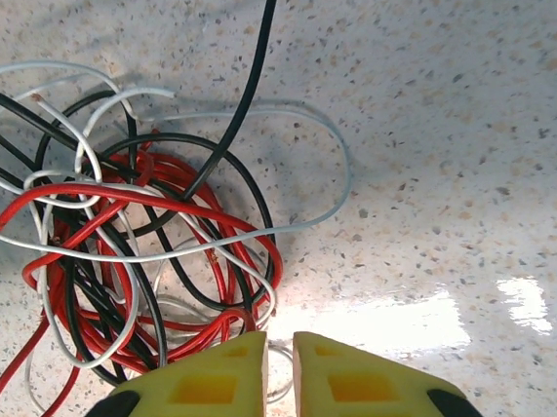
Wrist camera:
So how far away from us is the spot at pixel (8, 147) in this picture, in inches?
7.4 in.
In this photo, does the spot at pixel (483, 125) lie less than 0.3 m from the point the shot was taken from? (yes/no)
Yes.
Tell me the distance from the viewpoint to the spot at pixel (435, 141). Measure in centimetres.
14.1 cm.
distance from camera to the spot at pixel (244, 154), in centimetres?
16.1 cm.
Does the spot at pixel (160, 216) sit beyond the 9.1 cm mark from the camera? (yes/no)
Yes.
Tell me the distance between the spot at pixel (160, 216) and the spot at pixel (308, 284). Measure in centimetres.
7.0 cm.
